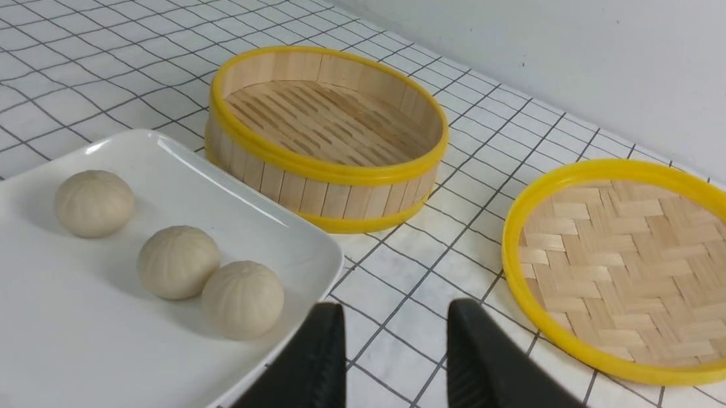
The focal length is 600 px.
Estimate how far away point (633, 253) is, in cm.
51.0
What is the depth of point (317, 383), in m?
0.085
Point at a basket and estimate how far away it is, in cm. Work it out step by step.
Pixel: (327, 126)
Endpoints: (219, 69), (430, 190)
Size in the image = sqrt((430 - 219)^2 + (190 - 69)^2) = 243 px
Physical size: about 22.3 cm
Depth = focal length * physical size / size in the image = 600 * 22.3 / 243 = 55.1 cm
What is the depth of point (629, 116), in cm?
77.3
